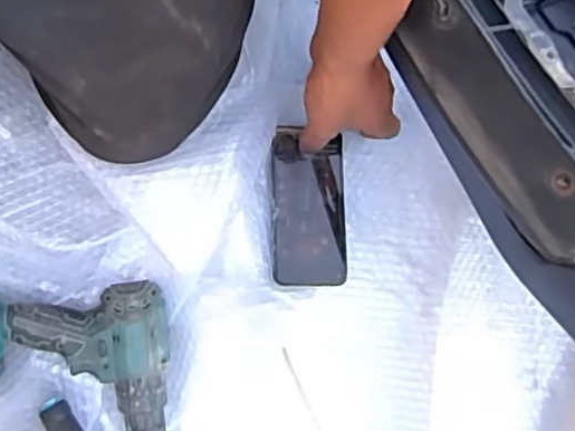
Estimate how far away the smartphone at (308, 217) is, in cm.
67.3
